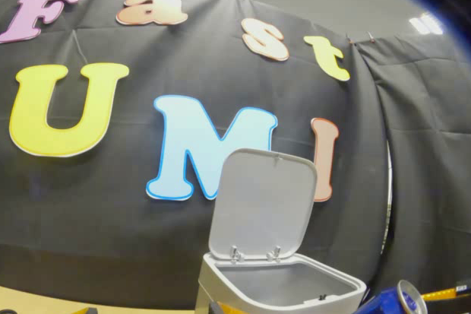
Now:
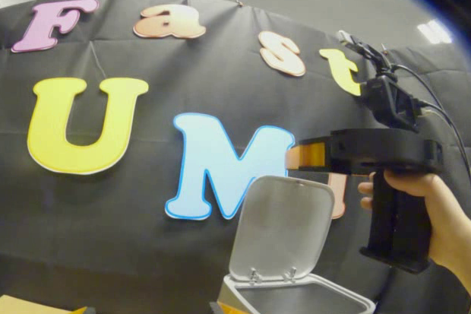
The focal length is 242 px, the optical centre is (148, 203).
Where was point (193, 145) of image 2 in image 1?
[174, 126]
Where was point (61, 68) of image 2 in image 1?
[43, 56]
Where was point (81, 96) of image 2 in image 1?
[62, 81]
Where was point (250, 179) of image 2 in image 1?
[227, 154]
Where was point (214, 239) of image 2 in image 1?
[196, 219]
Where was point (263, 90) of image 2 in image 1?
[245, 73]
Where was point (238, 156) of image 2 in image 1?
[220, 136]
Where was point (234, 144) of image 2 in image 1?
[215, 124]
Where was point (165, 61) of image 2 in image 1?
[147, 46]
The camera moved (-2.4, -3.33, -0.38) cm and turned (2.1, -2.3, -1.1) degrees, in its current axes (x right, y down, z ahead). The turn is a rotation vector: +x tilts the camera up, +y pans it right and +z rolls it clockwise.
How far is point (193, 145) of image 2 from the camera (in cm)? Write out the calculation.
In image 1: (174, 126)
Lens distortion: too large to triangulate
Depth ≈ 65.5 cm
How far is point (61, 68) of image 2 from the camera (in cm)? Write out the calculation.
In image 1: (43, 56)
Lens distortion: too large to triangulate
Depth ≈ 64.3 cm
